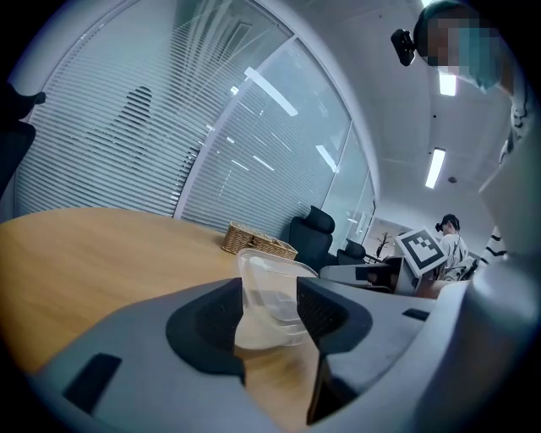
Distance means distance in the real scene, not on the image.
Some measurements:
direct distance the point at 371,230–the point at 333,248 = 2.75 meters
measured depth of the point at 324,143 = 1.03 meters
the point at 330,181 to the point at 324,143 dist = 0.39 meters
